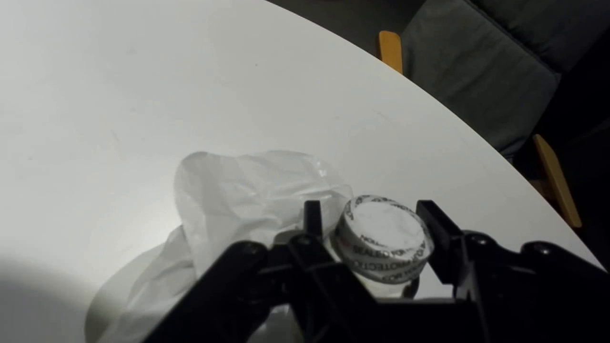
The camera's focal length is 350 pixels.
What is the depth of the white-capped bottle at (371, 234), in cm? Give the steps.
Actual span ≈ 3.7 cm
Opposite edges: (340, 218), (426, 263)
Span in pixels = √((426 − 340)² + (263 − 218)²) = 97 px
Depth = focal length × actual span / span in pixels = 350 × 3.7 / 97 = 13.4 cm
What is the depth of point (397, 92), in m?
0.41
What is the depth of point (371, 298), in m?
0.09
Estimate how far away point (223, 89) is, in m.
0.26
